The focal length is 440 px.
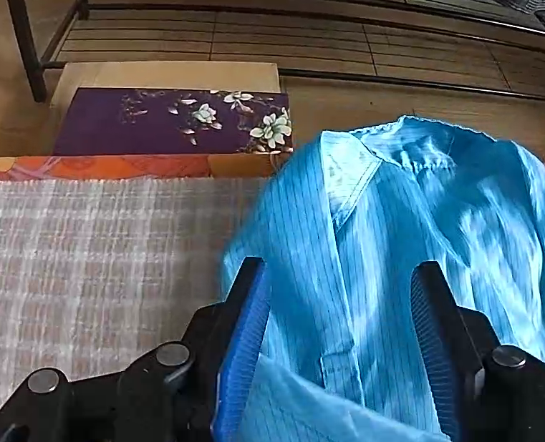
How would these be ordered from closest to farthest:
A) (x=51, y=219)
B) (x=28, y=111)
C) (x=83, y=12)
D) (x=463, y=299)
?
(x=463, y=299) < (x=51, y=219) < (x=28, y=111) < (x=83, y=12)

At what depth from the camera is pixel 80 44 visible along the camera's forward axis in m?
0.870

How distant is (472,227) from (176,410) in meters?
0.295

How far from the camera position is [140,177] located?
1.173 feet

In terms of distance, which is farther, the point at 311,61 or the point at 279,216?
the point at 311,61

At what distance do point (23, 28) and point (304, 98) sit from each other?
0.564 metres

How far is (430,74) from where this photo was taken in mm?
919

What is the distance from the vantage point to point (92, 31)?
89.7 centimetres

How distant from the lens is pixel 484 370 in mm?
71

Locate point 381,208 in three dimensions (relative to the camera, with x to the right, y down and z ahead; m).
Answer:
(0.081, -0.009, 0.324)

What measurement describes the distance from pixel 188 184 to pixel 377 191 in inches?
5.91

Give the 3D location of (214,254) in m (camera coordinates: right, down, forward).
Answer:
(-0.042, 0.025, 0.321)

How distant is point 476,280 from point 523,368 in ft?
0.789

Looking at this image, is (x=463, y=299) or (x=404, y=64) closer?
(x=463, y=299)

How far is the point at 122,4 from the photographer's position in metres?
0.923

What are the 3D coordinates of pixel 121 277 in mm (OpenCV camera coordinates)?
(-111, 43, 308)

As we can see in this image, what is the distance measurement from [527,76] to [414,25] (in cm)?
34.2

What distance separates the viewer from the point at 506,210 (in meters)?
0.328

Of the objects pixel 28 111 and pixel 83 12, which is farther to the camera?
pixel 83 12

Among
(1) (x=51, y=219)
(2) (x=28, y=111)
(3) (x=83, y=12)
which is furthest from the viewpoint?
(3) (x=83, y=12)

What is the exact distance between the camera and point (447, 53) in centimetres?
98.0

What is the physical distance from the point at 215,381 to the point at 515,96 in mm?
1068

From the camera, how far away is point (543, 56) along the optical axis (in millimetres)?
1054
